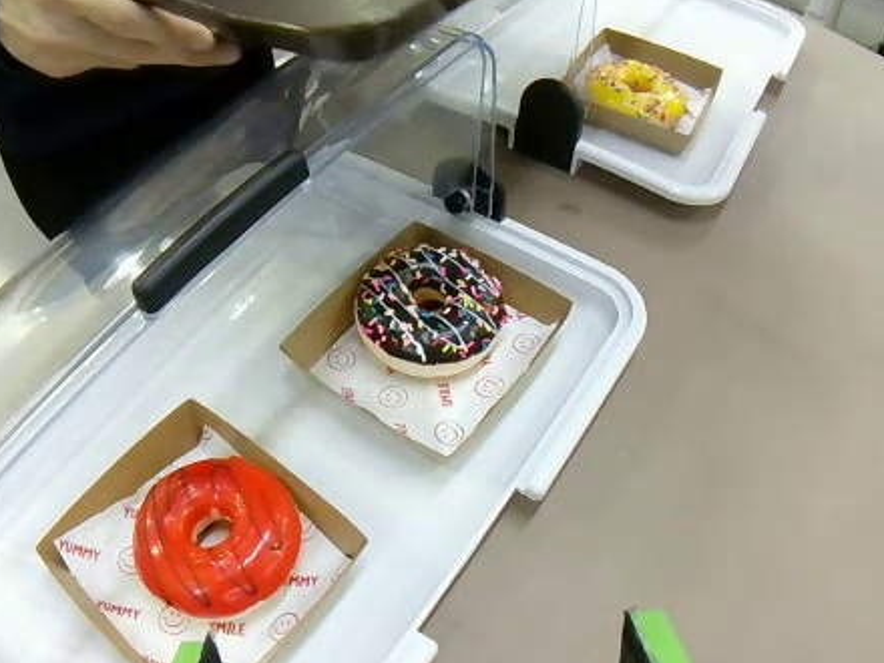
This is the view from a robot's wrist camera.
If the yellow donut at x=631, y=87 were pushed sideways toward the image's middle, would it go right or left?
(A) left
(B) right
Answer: A
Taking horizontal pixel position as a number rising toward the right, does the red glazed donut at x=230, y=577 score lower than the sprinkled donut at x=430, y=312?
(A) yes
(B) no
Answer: A
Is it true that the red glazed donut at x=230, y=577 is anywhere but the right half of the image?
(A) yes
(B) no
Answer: A
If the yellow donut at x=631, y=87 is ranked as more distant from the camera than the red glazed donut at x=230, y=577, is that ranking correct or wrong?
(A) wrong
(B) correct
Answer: B
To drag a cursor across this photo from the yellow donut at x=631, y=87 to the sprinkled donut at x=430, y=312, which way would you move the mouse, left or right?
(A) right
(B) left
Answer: B
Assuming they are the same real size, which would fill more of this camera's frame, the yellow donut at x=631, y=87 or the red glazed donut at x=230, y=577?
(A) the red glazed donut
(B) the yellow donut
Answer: A
